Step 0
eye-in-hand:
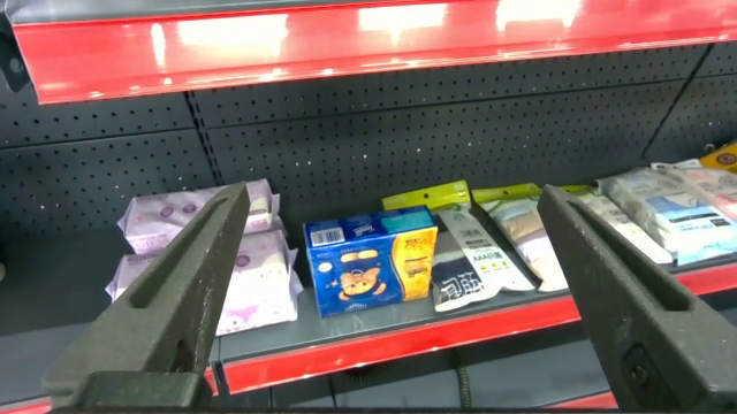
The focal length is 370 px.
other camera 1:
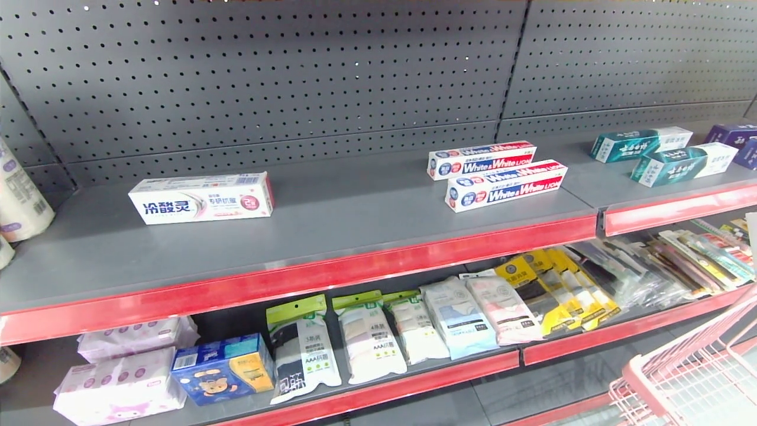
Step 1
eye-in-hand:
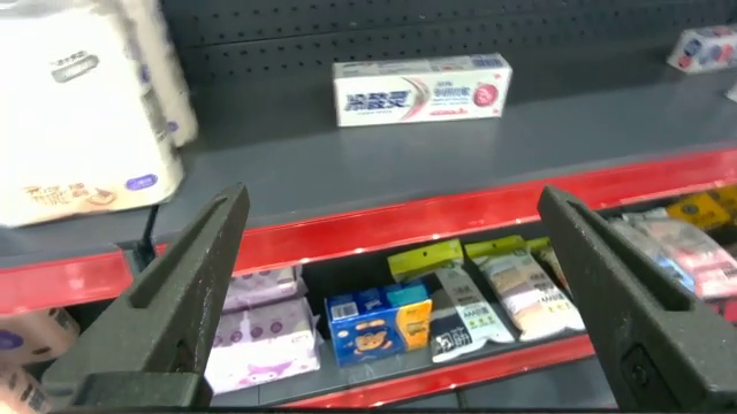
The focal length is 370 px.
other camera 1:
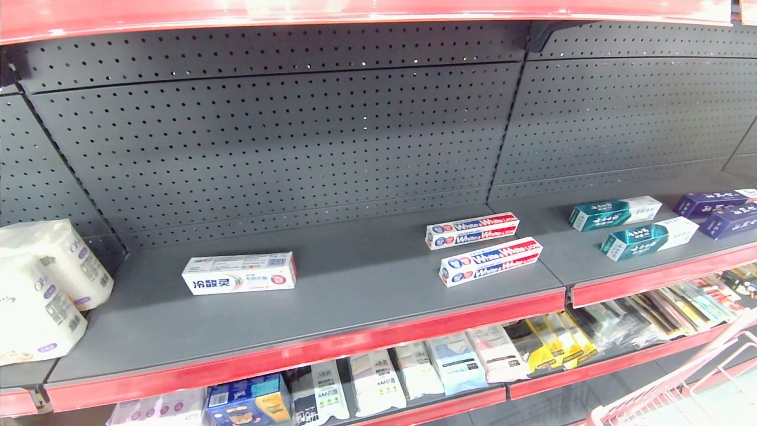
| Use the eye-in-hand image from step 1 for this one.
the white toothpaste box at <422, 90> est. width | 6.9 cm |
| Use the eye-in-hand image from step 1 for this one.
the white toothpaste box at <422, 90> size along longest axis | 19.7 cm |
